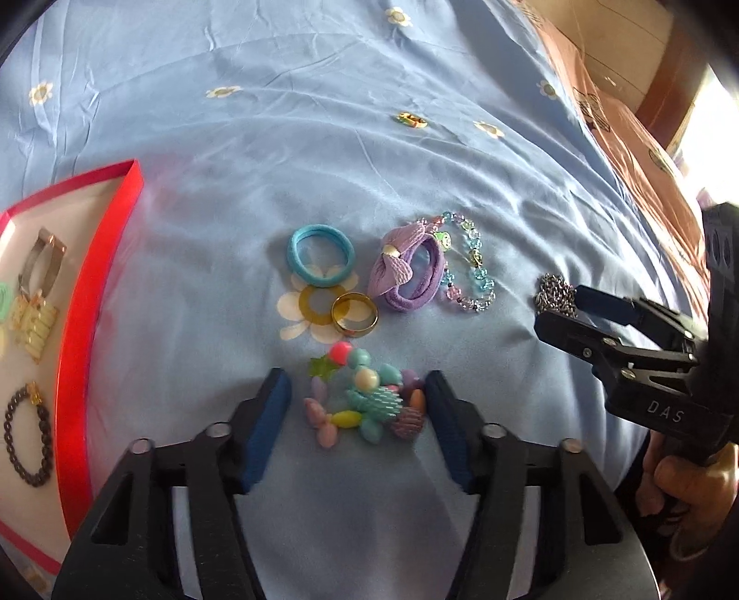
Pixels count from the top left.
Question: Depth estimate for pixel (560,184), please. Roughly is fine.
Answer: 9 inches

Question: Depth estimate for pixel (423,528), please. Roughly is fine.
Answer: 3 inches

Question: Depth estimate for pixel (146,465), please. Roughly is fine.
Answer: 2 inches

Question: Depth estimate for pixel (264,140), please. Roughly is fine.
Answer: 8 inches

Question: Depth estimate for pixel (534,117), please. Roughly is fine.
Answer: 15 inches

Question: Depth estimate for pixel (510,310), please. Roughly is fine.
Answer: 6 inches

